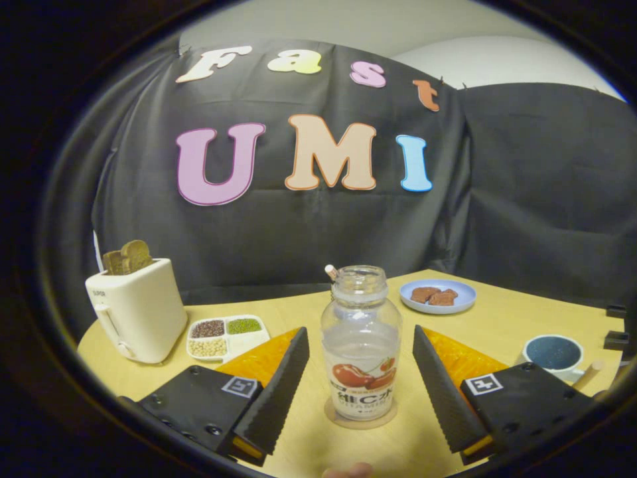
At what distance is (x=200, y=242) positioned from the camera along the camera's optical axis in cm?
62.3

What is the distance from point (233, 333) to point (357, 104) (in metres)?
0.977

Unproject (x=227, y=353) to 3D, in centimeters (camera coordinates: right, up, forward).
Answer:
(-16.8, -21.5, 30.0)

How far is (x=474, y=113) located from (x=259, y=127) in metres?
1.323

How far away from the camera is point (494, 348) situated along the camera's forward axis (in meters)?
0.265

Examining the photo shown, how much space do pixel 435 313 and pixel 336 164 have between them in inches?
24.89

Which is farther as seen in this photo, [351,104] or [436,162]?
[436,162]

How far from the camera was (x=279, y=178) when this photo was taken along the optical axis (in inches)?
26.95

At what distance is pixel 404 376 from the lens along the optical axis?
25.0 centimetres

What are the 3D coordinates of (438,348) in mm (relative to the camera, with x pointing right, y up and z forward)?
(64, -72, 94)

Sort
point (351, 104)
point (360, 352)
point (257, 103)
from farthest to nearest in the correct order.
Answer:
point (351, 104) > point (257, 103) > point (360, 352)

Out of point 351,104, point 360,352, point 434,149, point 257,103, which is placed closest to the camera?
point 360,352

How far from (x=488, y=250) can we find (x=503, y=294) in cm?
58.0

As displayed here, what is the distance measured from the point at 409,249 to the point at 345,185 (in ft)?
1.437

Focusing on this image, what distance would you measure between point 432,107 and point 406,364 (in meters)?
1.351

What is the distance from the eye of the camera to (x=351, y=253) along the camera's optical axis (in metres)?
0.812

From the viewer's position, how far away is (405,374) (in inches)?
10.01

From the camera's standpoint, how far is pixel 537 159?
622 millimetres

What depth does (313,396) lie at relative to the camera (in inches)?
8.86

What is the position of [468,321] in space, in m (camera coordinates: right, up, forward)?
(0.337, -0.223, 0.382)

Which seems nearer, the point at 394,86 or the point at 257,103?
the point at 257,103

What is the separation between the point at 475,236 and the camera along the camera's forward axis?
3.311ft
